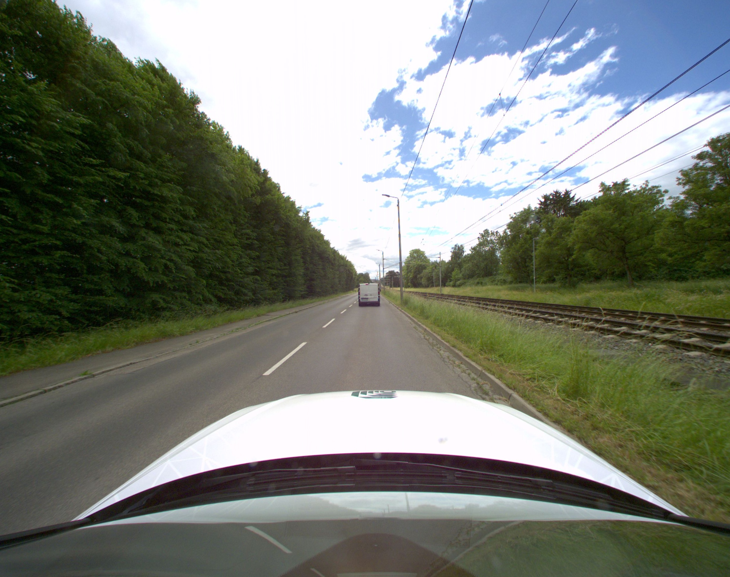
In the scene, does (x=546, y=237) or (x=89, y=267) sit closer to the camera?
(x=89, y=267)

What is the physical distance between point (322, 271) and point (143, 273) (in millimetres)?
37150

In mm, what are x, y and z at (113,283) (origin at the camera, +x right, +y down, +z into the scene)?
(-9512, -135, 10137)

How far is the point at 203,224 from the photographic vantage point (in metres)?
13.7

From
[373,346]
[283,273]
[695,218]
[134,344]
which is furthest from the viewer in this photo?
[283,273]

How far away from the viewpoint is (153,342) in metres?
8.99

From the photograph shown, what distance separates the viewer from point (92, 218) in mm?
9179

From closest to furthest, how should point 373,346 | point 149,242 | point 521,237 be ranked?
point 373,346
point 149,242
point 521,237

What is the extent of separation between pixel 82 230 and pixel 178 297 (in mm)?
4257

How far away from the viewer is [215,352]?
7035 mm

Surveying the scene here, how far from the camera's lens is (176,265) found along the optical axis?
12592 millimetres

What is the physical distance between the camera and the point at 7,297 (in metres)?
6.99

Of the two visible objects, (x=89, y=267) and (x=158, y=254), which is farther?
(x=158, y=254)

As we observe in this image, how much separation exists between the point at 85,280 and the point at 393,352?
11230mm

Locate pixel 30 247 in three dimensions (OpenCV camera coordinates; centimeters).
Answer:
(-921, -105, 741)

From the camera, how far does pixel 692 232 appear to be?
17784 millimetres

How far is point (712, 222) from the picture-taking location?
51.6 feet

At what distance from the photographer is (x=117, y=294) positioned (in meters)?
10.2

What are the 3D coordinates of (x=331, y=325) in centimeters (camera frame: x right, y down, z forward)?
(-152, 151, 1072)

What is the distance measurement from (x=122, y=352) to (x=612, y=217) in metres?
31.1

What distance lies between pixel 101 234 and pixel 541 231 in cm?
4409

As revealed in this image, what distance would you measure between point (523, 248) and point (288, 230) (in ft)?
99.1

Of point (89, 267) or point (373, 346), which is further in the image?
point (89, 267)
